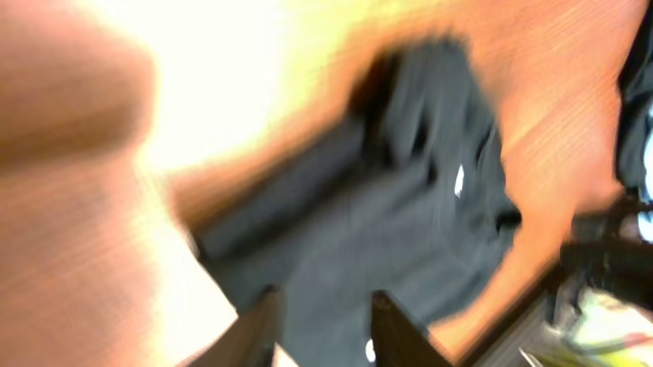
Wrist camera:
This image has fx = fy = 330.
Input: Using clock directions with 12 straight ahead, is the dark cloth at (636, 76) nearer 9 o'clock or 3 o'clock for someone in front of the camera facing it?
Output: 9 o'clock.
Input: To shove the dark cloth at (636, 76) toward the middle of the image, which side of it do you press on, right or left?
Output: Right.
